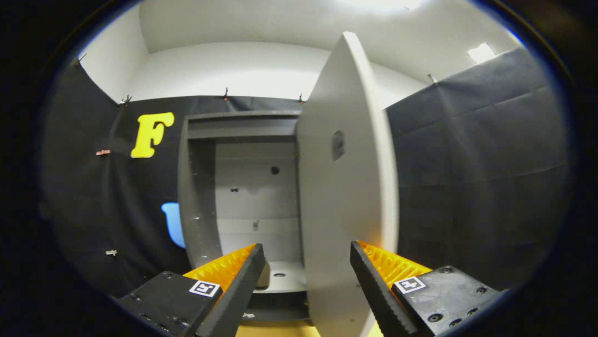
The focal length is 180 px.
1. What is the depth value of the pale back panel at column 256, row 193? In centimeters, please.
73.8 centimeters or so.
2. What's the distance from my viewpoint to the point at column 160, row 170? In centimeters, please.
Approximately 81.5 centimeters.
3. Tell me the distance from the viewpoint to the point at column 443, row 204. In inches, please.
Approximately 27.8 inches.
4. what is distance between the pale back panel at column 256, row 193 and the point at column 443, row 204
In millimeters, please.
About 934 millimeters.
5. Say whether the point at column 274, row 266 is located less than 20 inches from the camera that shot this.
No
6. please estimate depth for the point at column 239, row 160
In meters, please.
I'd say 0.749 meters.
